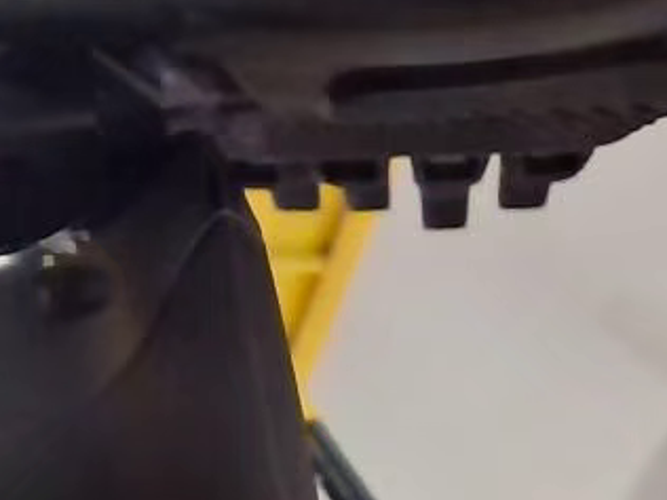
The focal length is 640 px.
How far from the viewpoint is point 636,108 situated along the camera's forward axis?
0.073 metres

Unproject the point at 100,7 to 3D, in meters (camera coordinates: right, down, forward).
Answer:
(-0.021, -0.022, 0.059)

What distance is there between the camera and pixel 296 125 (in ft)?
0.236

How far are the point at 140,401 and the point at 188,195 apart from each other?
22 mm

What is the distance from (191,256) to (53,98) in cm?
2.0

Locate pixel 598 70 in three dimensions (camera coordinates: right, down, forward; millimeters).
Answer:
(27, -18, 65)

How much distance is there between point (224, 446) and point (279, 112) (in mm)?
38

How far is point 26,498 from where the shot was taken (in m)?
0.061

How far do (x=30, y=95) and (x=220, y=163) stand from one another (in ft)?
0.066

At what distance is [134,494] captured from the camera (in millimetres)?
65

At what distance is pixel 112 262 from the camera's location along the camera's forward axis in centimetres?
5.9

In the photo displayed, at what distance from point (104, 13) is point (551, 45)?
43 millimetres

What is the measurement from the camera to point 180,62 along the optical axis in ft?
0.209

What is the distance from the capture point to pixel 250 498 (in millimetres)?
76

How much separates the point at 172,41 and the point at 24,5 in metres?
0.013

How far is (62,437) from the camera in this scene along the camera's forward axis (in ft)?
0.200

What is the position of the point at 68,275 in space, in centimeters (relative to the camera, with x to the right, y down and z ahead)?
(-2.3, 0.2, 5.7)

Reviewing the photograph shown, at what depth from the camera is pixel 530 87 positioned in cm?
6.7
